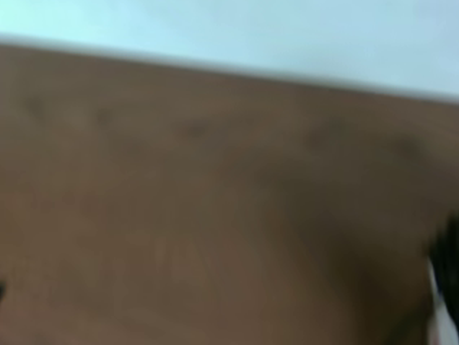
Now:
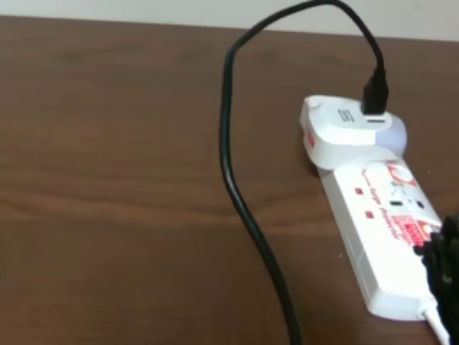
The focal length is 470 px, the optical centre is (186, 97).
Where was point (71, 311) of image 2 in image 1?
out of view
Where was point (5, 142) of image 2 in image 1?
[128, 262]
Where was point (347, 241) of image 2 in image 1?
out of view
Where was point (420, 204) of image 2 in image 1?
out of view
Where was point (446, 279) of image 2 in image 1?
on the gripper
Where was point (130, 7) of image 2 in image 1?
[258, 60]
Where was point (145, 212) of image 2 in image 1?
out of view
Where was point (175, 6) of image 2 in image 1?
[308, 64]
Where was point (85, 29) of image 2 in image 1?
[210, 84]
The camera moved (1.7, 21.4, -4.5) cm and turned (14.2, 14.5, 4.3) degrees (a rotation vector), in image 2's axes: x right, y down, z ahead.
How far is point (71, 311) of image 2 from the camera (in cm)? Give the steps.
Same point in image 1: out of view, so can't triangulate
Depth ≈ 26.3 cm
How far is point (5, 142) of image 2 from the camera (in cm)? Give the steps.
Same point in image 1: (128, 262)
Lens distortion: small
Corrected for the turn = (128, 262) rotated by (-14.2, -14.5, -4.3) degrees = (3, 437)
Shift in y = 437 - 142 = 295 px
Pixels from centre = 437 - 97 = 340 px
Depth = (focal length · move down - pixels from centre · move ahead) / shift = (470 · 21.4 - 340 · (-4.5)) / 295 = (10058 - (-1530)) / 295 = 11588 / 295 = 39.3 cm
